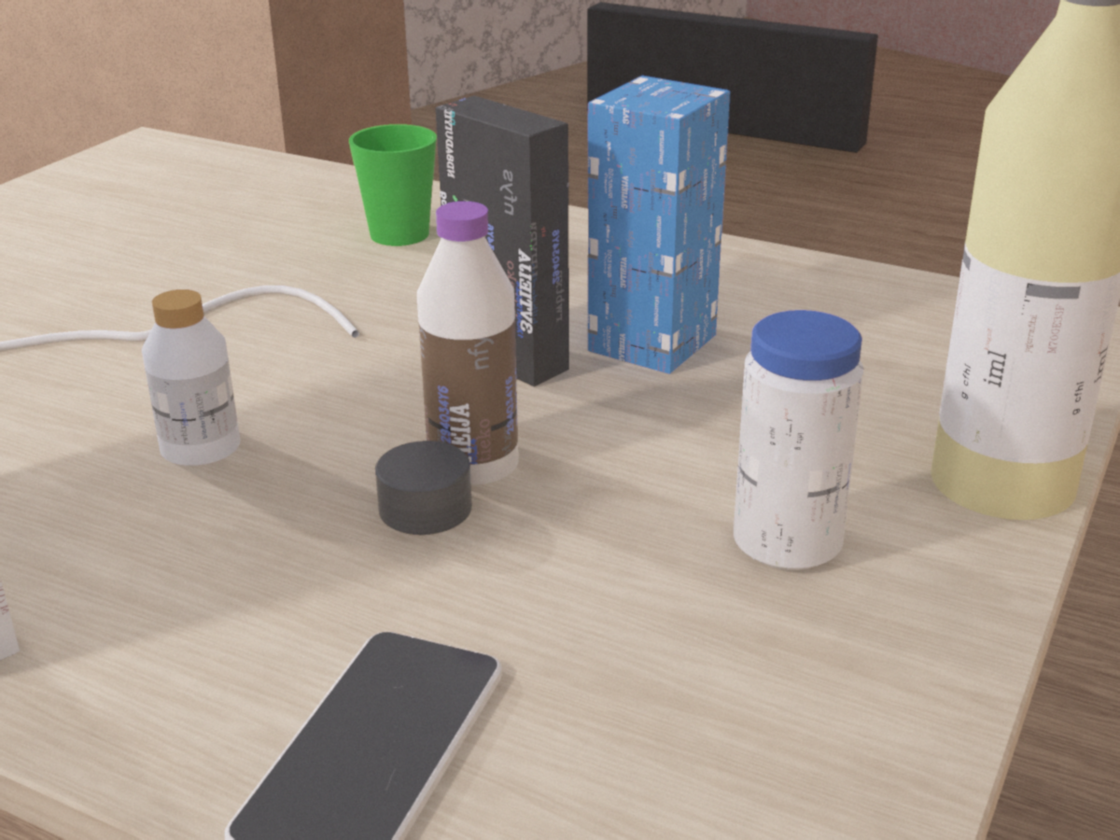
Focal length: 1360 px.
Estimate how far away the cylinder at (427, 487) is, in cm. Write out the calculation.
True size ≈ 5.5 cm
Edges: (377, 490), (470, 485)
Size in the image = √((470 - 377)² + (490 - 485)²) = 93 px
Depth = focal length × true size / size in the image = 1360 × 5.5 / 93 = 80.4 cm
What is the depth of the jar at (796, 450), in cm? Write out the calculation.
True size ≈ 14.6 cm
Edges: (787, 569), (808, 310)
Size in the image = √((808 - 787)² + (569 - 310)²) = 260 px
Depth = focal length × true size / size in the image = 1360 × 14.6 / 260 = 76.4 cm
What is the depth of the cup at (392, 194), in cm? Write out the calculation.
True size ≈ 10.8 cm
Edges: (392, 125), (392, 245)
Size in the image = 245 - 125 = 120 px
Depth = focal length × true size / size in the image = 1360 × 10.8 / 120 = 122.4 cm
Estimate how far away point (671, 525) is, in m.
0.81
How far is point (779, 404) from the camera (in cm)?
71.8
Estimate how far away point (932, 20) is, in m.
4.31
